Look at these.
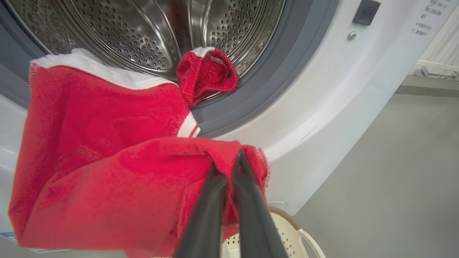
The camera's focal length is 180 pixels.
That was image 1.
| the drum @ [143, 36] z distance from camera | 43.7 cm |
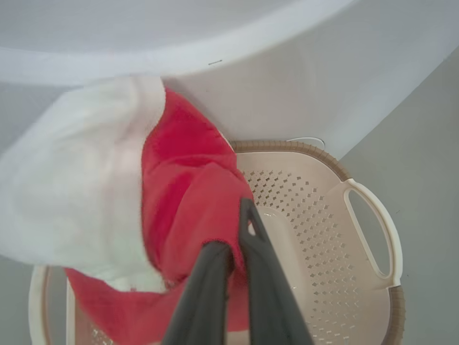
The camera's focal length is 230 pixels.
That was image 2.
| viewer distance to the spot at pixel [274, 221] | 32.8 cm |
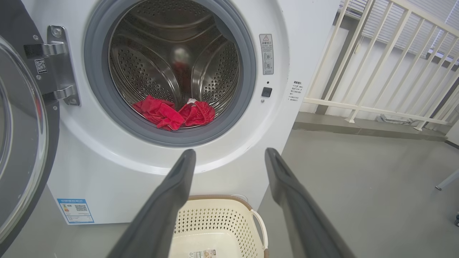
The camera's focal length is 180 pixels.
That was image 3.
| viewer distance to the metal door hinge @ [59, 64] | 28.2 cm |
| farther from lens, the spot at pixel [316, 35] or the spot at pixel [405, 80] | the spot at pixel [405, 80] |
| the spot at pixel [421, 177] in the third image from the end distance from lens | 66.5 cm |
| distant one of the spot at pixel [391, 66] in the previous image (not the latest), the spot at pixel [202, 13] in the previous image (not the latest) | the spot at pixel [391, 66] in the previous image (not the latest) |
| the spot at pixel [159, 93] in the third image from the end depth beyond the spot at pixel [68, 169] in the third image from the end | 5.2 cm |
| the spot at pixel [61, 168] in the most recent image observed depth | 38.2 cm |
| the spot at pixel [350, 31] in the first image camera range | 16.7 cm |
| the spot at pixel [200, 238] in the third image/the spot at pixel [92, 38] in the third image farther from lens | the spot at pixel [200, 238] in the third image |
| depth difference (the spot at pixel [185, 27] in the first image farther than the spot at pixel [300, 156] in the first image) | 15.8 cm |
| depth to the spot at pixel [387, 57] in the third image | 137.1 cm |
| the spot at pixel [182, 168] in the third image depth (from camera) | 8.4 cm |
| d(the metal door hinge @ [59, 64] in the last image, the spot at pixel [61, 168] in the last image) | 23.8 cm |
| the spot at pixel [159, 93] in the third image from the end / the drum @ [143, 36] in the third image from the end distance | 33.9 cm |
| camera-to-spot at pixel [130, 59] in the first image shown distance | 46.9 cm |
